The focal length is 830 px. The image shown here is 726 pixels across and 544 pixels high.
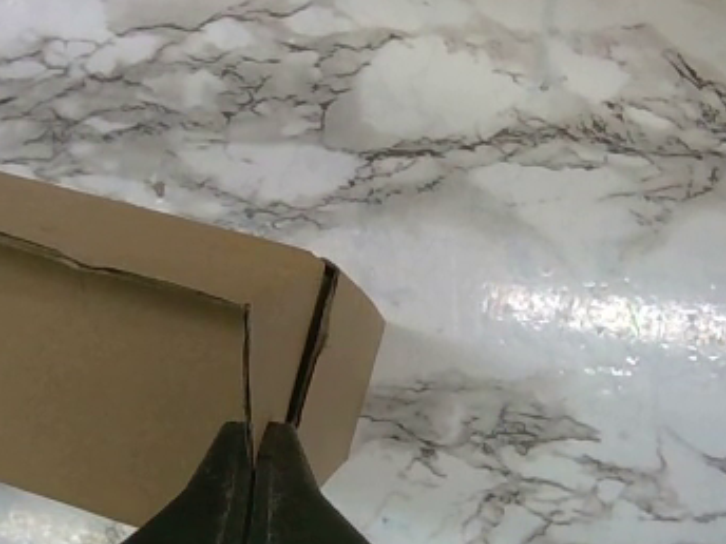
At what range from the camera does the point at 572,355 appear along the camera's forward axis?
13.19 inches

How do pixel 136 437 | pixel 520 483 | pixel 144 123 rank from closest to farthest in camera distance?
pixel 136 437 → pixel 520 483 → pixel 144 123

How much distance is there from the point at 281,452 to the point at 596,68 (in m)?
0.269

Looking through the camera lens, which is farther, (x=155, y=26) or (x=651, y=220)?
(x=155, y=26)

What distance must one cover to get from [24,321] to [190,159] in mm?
203

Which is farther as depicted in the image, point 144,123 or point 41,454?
point 144,123

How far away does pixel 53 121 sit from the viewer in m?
0.364

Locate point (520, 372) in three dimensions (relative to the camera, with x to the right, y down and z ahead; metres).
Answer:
(0.062, 0.040, 0.336)

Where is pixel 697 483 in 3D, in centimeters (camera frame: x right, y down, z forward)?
(12.9, 8.2, 32.6)

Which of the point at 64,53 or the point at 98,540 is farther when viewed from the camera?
the point at 64,53

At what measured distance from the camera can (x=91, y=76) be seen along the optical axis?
36.5cm

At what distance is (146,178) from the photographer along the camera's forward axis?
358 millimetres

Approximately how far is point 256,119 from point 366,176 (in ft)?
0.175

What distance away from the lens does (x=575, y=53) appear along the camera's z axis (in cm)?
34.9

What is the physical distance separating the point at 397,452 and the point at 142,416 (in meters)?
0.192

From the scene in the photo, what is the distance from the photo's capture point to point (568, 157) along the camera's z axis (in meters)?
0.344

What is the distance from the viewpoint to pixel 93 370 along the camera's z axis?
160 millimetres

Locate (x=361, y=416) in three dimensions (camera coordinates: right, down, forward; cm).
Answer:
(-0.1, 5.9, 33.8)

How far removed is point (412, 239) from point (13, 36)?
0.202m

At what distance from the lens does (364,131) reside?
352mm

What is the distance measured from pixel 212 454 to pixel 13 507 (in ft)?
0.880

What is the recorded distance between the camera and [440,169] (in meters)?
0.348

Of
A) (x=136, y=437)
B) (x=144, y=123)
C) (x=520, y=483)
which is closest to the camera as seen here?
(x=136, y=437)
